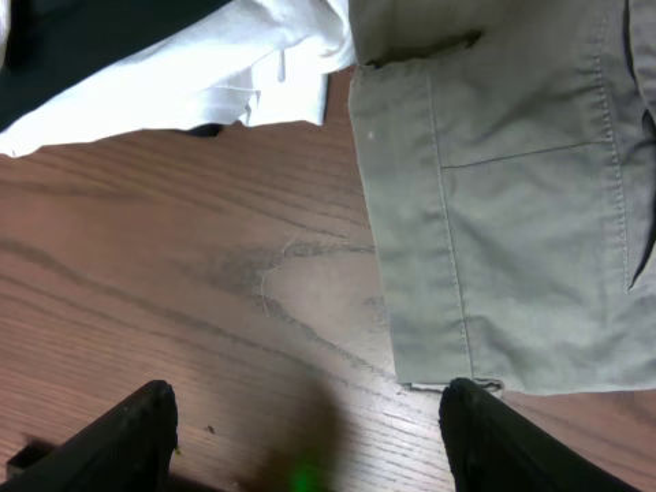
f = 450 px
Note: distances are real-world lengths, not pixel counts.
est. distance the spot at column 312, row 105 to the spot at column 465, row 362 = 15.6 cm
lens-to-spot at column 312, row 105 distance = 22.4 cm
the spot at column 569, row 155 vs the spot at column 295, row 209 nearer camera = the spot at column 569, row 155
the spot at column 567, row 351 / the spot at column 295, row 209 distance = 15.9 cm
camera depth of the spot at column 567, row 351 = 22.9 cm
